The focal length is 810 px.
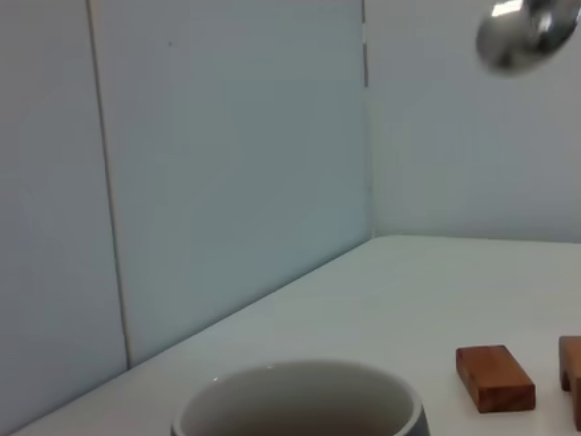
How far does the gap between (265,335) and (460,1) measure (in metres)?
0.397

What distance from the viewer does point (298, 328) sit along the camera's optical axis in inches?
23.13

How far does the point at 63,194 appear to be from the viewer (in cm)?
47.3

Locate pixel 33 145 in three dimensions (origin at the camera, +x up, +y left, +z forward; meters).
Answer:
(0.041, 0.144, 0.453)

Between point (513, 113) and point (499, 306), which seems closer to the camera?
point (499, 306)

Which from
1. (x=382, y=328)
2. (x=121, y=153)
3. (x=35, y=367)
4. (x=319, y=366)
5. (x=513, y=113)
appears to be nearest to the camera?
(x=319, y=366)

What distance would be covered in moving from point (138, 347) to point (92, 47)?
19.8 cm

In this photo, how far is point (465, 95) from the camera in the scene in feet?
2.625

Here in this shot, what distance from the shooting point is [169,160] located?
0.557 meters

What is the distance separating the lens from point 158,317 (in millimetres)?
555

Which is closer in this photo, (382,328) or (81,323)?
(81,323)

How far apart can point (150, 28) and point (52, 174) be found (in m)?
0.131

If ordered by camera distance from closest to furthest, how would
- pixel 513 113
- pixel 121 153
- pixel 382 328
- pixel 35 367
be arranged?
pixel 35 367, pixel 121 153, pixel 382 328, pixel 513 113

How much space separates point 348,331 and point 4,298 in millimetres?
241

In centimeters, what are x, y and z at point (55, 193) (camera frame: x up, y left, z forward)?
(1.4, 13.7, 46.8)

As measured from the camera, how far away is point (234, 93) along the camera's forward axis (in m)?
0.625

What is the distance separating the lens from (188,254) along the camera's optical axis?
1.909 ft

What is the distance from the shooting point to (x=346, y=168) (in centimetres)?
80.4

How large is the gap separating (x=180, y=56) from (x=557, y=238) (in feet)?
1.388

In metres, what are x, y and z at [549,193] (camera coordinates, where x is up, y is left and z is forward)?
(0.023, -0.247, 0.785)

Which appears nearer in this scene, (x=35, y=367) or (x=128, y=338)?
(x=35, y=367)

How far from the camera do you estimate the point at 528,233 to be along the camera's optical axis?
0.802 metres

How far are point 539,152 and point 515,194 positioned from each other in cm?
4.7
